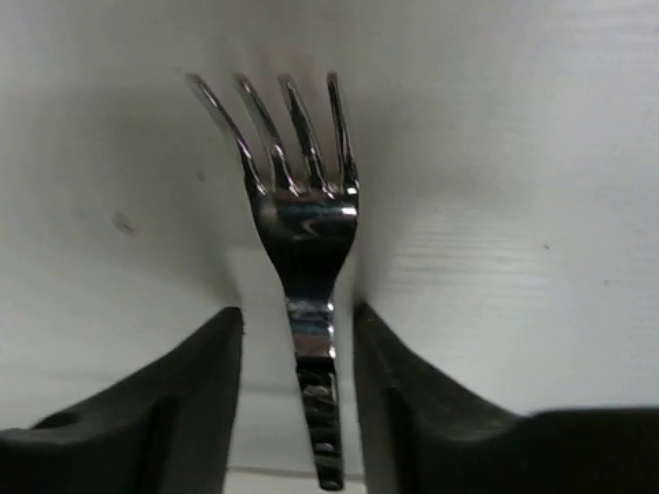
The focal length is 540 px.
Compared to the surface at column 408, row 393, how much farther from the lens is the surface at column 83, row 209, in inches?

Roughly 1.7 in.

Which is more close to camera, the surface at column 131, row 251 or the polished steel fork seen at column 306, row 221?

The polished steel fork seen at column 306, row 221.

Which of the surface at column 72, row 29 or the surface at column 558, row 459 is the shorter distance from the camera?

The surface at column 558, row 459.

How far into the scene is the surface at column 179, row 269, counting from the camera, in inches?

Roughly 5.7 in.

I want to know how far the surface at column 2, row 34 is from the camera. [inches]

Roughly 3.8 in.

what is distance between the polished steel fork seen at column 306, row 221 and the surface at column 131, row 251
[inches]

Roughly 2.1 in.

I need the actual distance from the surface at column 2, row 34 to the surface at column 408, row 393, not the on-screen one. [inches]

Roughly 3.7 in.

Estimate how far the surface at column 558, row 459 lies from the surface at column 83, row 209 in the physical scene. [inches]

Roughly 4.8 in.

